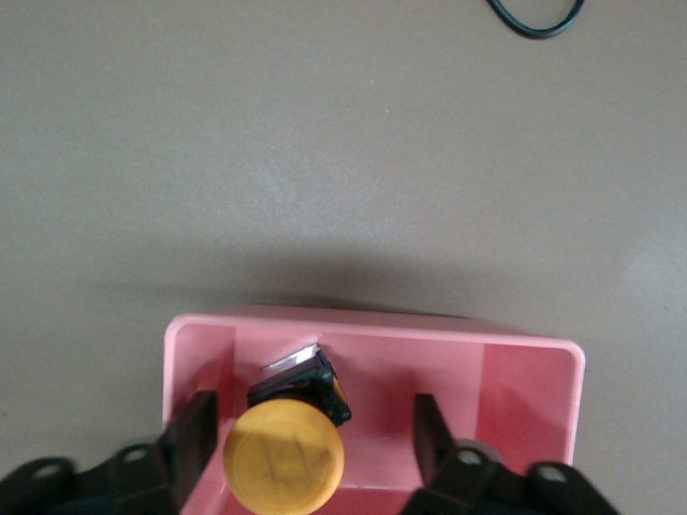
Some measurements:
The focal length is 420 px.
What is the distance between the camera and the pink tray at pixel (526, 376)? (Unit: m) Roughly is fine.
0.18 m

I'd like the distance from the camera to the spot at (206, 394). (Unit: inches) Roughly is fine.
6 in

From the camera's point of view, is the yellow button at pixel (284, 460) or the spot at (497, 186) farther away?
the spot at (497, 186)

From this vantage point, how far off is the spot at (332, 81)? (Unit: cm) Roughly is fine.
20 cm

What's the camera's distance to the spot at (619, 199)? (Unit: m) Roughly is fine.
0.21 m

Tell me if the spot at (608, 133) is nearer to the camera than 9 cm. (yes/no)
no

